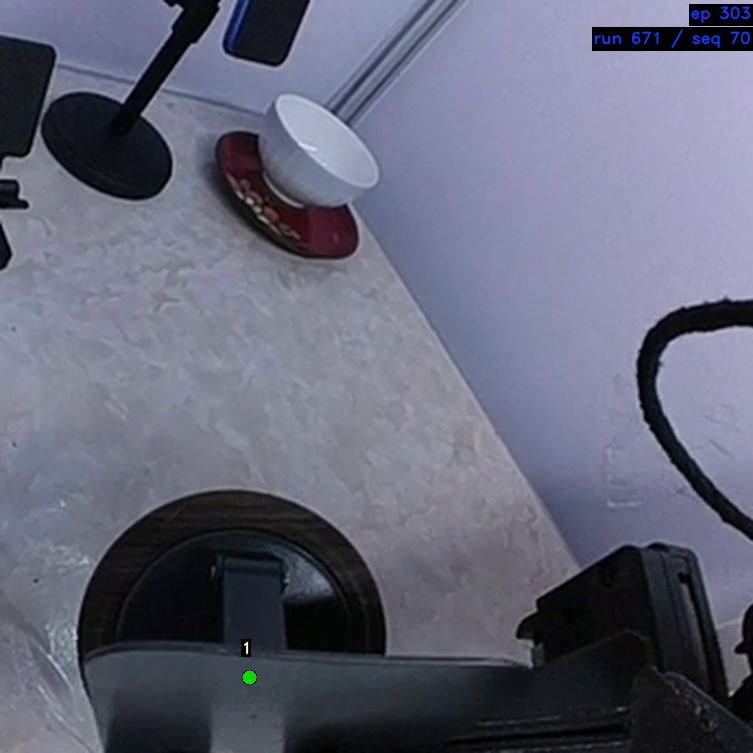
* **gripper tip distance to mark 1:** 1.7 cm
